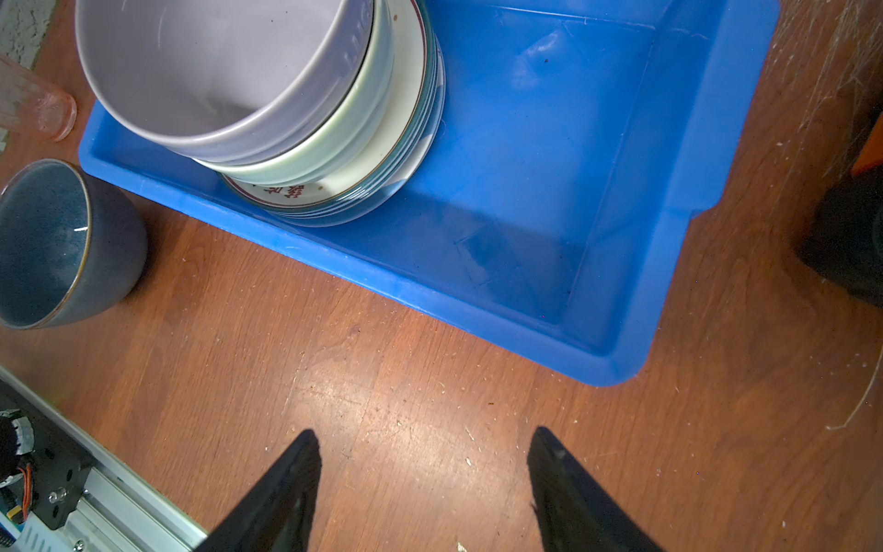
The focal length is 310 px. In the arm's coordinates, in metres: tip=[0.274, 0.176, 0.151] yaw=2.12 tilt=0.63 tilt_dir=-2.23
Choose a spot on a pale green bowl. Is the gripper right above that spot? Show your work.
Pale green bowl: at (343, 143)
Where the gripper would land: (466, 363)
Gap right in the picture ≈ -0.058 m
Gap up in the picture ≈ 0.126 m
Picture right, in the arm's axes = (cos(yaw), sin(yaw)) = (cos(2.12), sin(2.12)) = (-0.522, 0.853)
Picture up, in the arm's axes = (-sin(yaw), cos(yaw)) = (-0.853, -0.522)
Move = gap right · picture right + gap up · picture up = -0.058 · (-0.522, 0.853) + 0.126 · (-0.853, -0.522) = (-0.077, -0.115) m
Target = tip + move = (0.274, 0.176) + (-0.077, -0.115) = (0.197, 0.061) m
Distance to move = √((-0.077)² + (-0.115)²) = 0.138 m
Lined up (within 0.02 m)? 0.138 ≥ 0.02, so no
